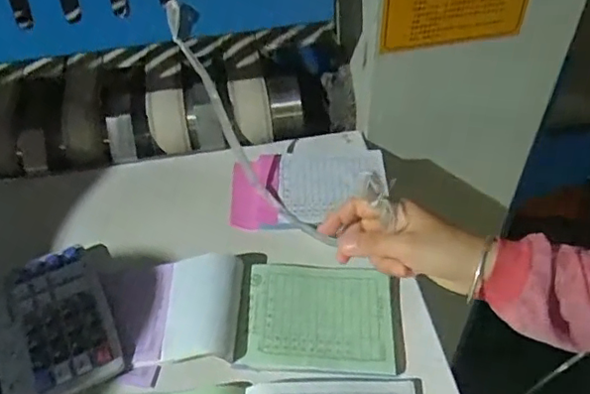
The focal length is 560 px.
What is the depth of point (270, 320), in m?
0.53
